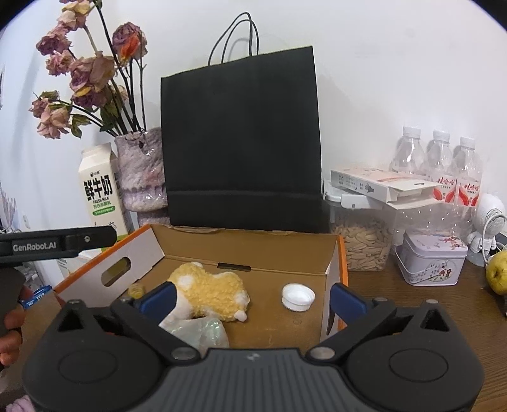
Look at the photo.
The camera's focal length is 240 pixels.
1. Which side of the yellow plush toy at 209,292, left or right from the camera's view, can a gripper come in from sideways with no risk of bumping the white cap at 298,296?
left
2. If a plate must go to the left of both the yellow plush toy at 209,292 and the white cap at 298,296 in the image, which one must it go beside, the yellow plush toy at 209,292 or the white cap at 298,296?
the yellow plush toy
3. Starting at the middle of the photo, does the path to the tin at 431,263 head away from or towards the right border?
towards
